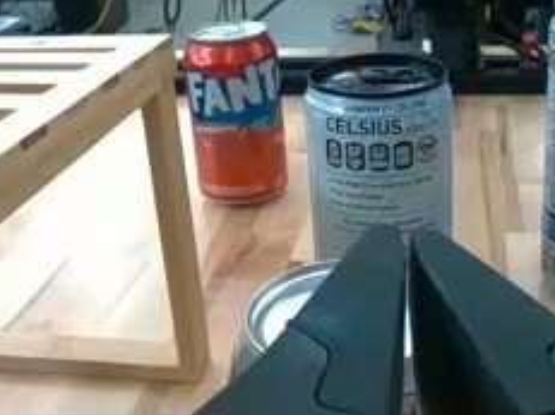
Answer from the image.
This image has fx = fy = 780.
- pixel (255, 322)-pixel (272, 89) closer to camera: pixel (255, 322)
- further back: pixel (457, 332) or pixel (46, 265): pixel (46, 265)
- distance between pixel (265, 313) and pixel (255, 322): 0.5 cm
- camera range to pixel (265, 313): 21.9 cm
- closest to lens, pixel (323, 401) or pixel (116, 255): pixel (323, 401)
